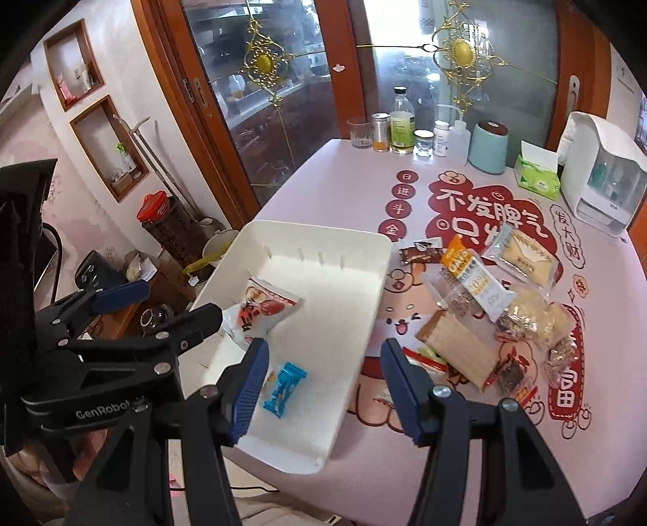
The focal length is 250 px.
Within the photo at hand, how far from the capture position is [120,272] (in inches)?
40.64

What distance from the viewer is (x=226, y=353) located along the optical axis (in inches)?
14.09

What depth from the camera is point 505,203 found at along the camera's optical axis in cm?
45.2

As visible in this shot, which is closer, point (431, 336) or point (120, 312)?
point (431, 336)

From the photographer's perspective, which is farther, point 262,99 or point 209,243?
point 209,243

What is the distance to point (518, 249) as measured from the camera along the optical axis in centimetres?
34.1

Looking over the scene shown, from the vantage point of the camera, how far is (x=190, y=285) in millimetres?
1345

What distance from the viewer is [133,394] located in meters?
0.063

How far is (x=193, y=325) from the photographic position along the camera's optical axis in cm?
11.4

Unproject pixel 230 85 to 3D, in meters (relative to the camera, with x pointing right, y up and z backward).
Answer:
(-0.372, 0.764, -0.705)

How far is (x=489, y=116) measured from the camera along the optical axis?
1.575 ft

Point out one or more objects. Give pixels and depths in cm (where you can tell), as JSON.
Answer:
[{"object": "glass", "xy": [361, 135]}, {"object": "white tray", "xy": [324, 239], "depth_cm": 37.9}, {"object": "teal canister", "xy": [489, 148], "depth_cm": 46.6}, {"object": "small blue packet", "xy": [285, 389], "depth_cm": 29.6}, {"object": "white appliance", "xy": [603, 178]}, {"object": "tissue pack", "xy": [538, 178]}]

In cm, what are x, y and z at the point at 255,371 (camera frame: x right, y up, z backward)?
(-2.9, -3.9, -9.5)

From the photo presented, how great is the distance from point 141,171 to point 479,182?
5.481ft

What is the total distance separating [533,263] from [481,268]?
163mm

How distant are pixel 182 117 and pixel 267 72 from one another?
19.18 inches

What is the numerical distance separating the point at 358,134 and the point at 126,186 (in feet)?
4.351
